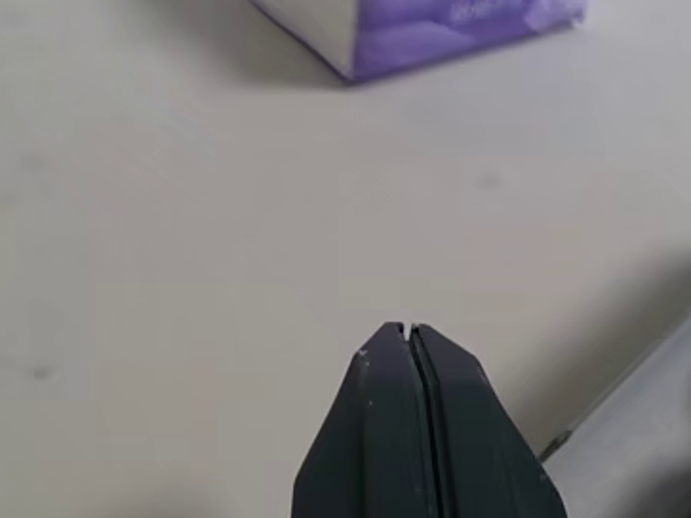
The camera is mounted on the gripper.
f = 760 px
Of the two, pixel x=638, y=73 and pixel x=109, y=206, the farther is pixel x=638, y=73.
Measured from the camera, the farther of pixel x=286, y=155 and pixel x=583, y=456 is pixel x=286, y=155.
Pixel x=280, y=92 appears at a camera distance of 11.4 in.
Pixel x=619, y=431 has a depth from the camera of 7.3 in.
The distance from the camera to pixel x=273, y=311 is 8.3 in.
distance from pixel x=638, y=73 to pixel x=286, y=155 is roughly 6.0 in
